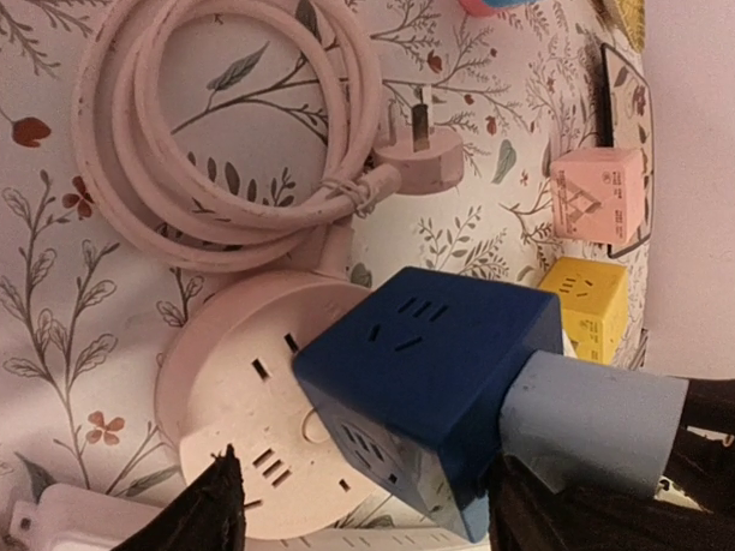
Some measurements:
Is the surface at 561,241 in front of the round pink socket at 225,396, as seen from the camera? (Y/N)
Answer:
N
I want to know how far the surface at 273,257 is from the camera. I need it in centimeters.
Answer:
13.9
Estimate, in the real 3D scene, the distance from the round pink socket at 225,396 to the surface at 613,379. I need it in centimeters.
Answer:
10.2
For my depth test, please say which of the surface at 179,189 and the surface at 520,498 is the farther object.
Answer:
surface at 179,189
